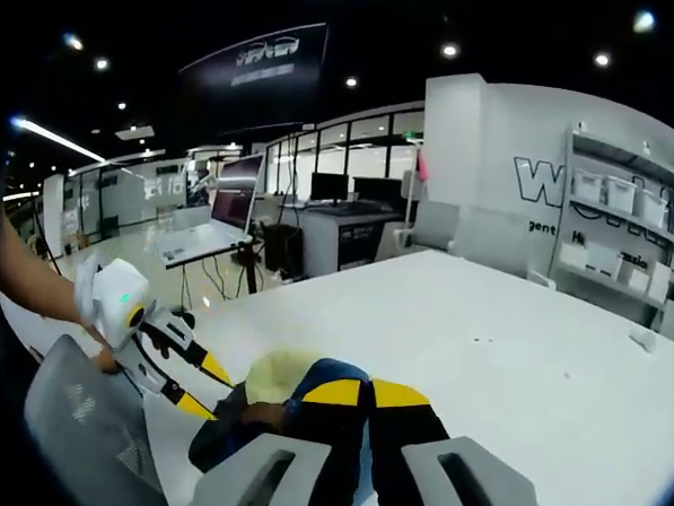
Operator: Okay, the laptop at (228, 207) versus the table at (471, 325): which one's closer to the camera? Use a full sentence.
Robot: Measured from the camera, the closer of the laptop at (228, 207) and the table at (471, 325) is the table.
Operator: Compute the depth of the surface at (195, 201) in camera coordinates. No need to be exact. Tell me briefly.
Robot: The depth of the surface at (195, 201) is 4.1 m.
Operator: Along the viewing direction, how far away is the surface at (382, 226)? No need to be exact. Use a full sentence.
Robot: From the look of it, the surface at (382, 226) is 2.5 m from the camera.
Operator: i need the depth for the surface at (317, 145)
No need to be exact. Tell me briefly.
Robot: The surface at (317, 145) sits 5.1 m from the camera.
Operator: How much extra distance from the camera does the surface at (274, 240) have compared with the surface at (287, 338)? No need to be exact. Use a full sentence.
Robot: The surface at (274, 240) is more remote from the camera than the surface at (287, 338) by 2.2 m.
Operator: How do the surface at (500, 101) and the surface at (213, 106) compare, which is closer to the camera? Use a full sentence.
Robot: For the surface at (500, 101) versus the surface at (213, 106), closer to the camera is the surface at (213, 106).
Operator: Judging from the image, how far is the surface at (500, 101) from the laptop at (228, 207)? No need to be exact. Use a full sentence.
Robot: From the surface at (500, 101) to the laptop at (228, 207) it is 2.9 m.
